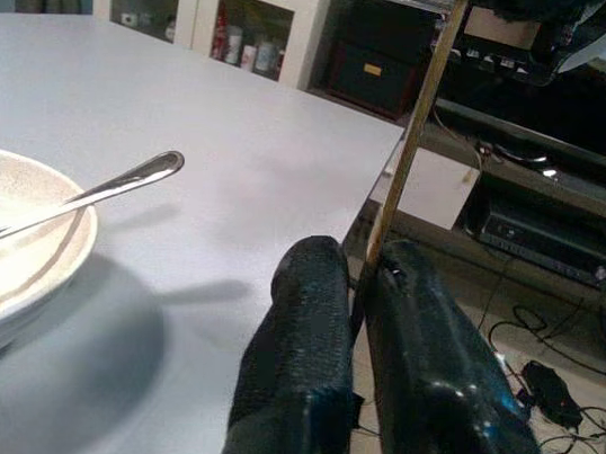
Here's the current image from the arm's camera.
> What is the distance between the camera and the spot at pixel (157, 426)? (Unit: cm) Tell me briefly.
Looking through the camera, the spot at pixel (157, 426) is about 21.4 centimeters away.
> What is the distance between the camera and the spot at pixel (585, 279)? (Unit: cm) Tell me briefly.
Looking through the camera, the spot at pixel (585, 279) is about 124.2 centimeters away.
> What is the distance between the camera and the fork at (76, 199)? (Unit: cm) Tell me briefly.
Looking through the camera, the fork at (76, 199) is about 24.2 centimeters away.
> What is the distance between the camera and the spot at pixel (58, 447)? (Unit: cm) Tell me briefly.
Looking through the camera, the spot at pixel (58, 447) is about 19.5 centimeters away.
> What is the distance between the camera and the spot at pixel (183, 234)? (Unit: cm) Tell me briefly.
Looking through the camera, the spot at pixel (183, 234) is about 34.8 centimeters away.
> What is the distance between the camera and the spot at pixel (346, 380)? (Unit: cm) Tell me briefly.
Looking through the camera, the spot at pixel (346, 380) is about 6.0 centimeters away.
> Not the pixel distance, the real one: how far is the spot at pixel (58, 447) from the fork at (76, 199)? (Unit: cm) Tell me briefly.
The spot at pixel (58, 447) and the fork at (76, 199) sit about 11.8 centimeters from each other.
